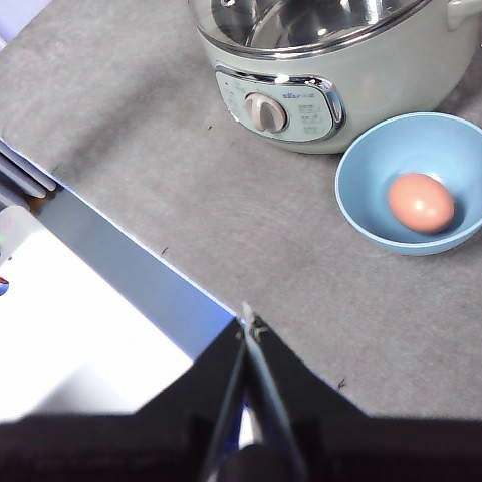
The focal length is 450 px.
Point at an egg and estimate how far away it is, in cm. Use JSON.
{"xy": [422, 201], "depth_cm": 35.3}
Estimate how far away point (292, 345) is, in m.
0.371
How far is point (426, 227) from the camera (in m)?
0.355
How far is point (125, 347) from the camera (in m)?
0.430
